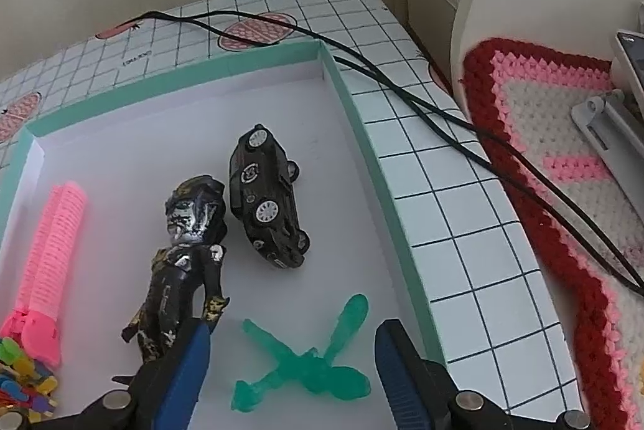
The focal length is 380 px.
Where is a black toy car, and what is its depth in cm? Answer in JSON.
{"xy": [262, 176], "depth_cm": 17.0}
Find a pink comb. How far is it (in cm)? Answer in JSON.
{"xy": [31, 324], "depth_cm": 15.4}
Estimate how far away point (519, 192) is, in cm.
19.2
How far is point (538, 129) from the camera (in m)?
0.214
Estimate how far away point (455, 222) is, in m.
0.182
